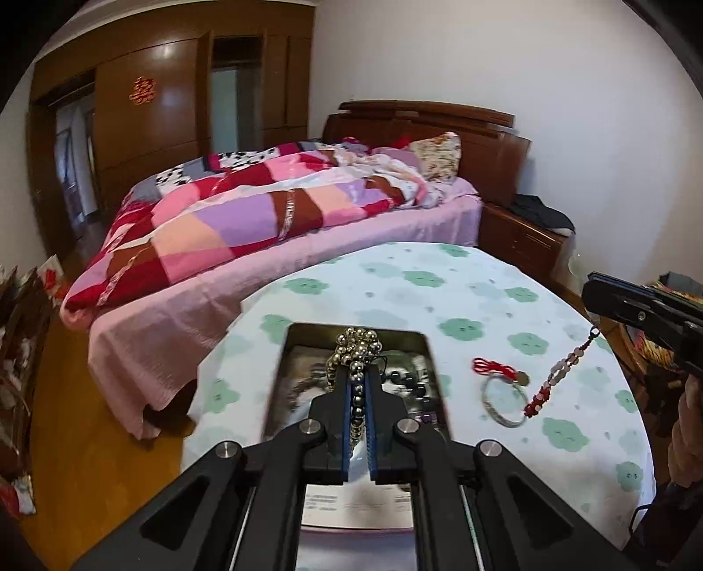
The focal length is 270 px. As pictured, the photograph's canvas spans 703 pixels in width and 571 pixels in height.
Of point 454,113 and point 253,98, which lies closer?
point 454,113

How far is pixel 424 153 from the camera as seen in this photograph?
1.504 m

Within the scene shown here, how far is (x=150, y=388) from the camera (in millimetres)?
621

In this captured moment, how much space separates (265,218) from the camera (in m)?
0.790

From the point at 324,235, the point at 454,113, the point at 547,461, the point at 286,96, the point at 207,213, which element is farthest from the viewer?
the point at 286,96

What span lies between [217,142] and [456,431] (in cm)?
409.0

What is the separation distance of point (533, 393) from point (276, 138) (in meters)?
3.451

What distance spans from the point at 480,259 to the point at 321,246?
21.18 inches

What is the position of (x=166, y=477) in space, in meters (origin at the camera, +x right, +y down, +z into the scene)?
(-0.628, 0.585, 0.595)

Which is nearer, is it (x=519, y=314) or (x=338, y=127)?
(x=519, y=314)

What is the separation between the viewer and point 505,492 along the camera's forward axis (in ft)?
0.155

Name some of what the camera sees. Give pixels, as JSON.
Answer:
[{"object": "red cord", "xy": [492, 367]}]

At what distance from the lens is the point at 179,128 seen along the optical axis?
1.984m

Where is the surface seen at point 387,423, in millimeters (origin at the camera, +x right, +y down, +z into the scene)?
(11, 40, 84)

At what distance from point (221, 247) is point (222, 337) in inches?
10.48

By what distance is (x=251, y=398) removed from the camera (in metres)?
0.244

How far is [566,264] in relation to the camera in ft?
4.489

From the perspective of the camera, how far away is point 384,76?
182.4 centimetres
